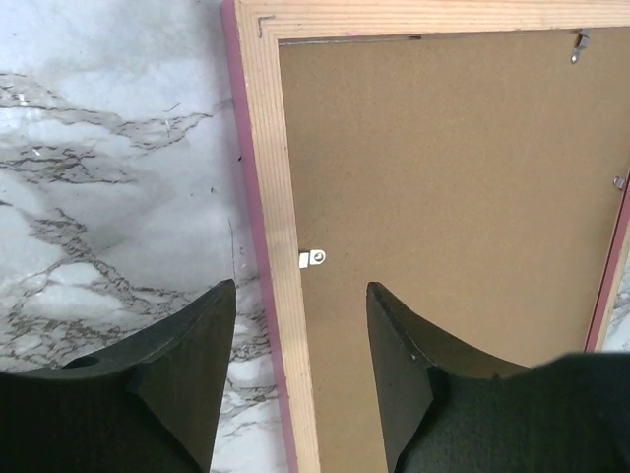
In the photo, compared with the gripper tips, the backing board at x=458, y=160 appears higher.
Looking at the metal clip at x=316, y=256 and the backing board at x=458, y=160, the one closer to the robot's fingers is the metal clip.
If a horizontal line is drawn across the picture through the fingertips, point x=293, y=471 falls below it.
